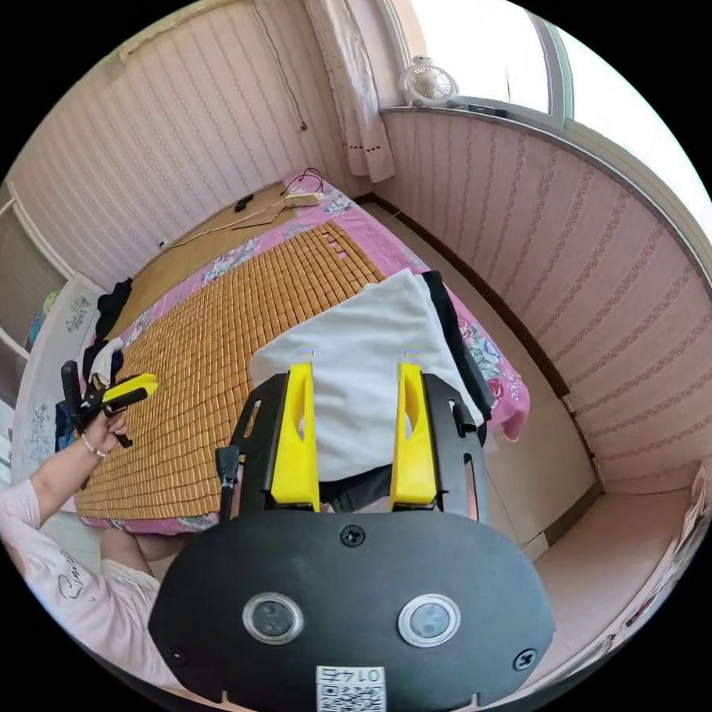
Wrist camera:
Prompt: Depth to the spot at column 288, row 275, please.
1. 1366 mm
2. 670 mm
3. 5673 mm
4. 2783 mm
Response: 2. 670 mm

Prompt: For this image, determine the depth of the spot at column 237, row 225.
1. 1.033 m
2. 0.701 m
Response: 1. 1.033 m

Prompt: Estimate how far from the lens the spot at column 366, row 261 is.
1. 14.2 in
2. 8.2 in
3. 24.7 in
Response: 3. 24.7 in

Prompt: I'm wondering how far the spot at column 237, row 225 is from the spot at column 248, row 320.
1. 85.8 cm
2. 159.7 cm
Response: 1. 85.8 cm

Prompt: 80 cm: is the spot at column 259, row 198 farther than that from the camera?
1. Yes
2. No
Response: 1. Yes

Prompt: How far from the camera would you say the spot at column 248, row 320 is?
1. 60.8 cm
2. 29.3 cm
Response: 1. 60.8 cm

